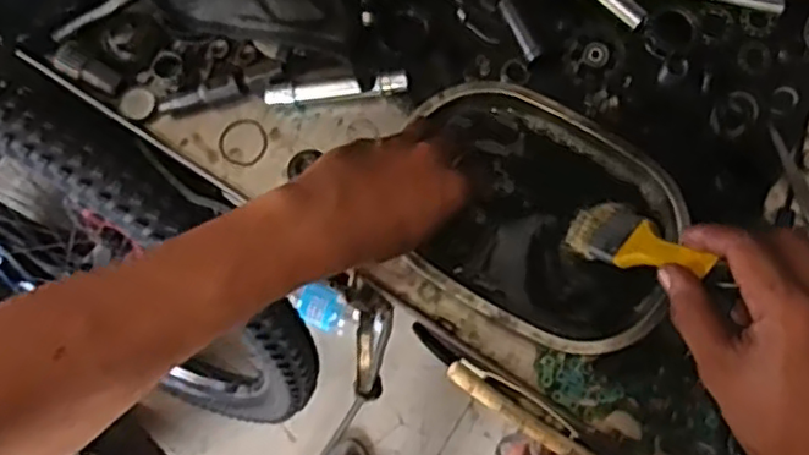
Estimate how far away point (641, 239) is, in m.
0.474
